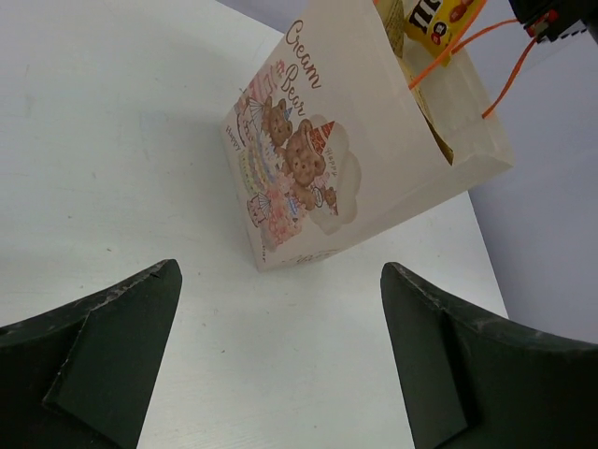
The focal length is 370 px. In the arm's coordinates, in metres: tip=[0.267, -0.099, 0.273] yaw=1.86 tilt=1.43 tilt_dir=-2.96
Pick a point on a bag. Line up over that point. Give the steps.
Bag: at (346, 159)
Where the gripper would land: (124, 356)
Offset right in the image: about 0.101 m
Offset up in the image: about 0.143 m
Image right, in the arm's axes = (cos(yaw), sin(yaw)) = (cos(1.86), sin(1.86)) = (-0.285, 0.958)
Image up, in the arm's axes = (-sin(yaw), cos(yaw)) = (-0.958, -0.285)
Move = offset right * image right + offset up * image up = 0.101 * (-0.285, 0.958) + 0.143 * (-0.958, -0.285) = (-0.166, 0.056) m
Target = tip + move = (0.267, -0.099) + (-0.166, 0.056) = (0.101, -0.043) m
Distance to move = sqrt((-0.166)^2 + 0.056^2) = 0.175 m
Lined up before moving (within 0.02 m)? 0.175 >= 0.02, so no
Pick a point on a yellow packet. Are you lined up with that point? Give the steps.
Yellow packet: at (439, 19)
Where the gripper would land: (124, 356)
Offset right in the image: about 0.141 m
Offset up in the image: about 0.261 m
Image right, in the arm's axes = (cos(yaw), sin(yaw)) = (cos(1.86), sin(1.86)) = (-0.285, 0.958)
Image up, in the arm's axes = (-sin(yaw), cos(yaw)) = (-0.958, -0.285)
Move = offset right * image right + offset up * image up = 0.141 * (-0.285, 0.958) + 0.261 * (-0.958, -0.285) = (-0.290, 0.061) m
Target = tip + move = (0.267, -0.099) + (-0.290, 0.061) = (-0.023, -0.038) m
Distance to move = sqrt((-0.290)^2 + 0.061^2) = 0.296 m
Lined up (within 0.02 m)? 0.296 >= 0.02, so no
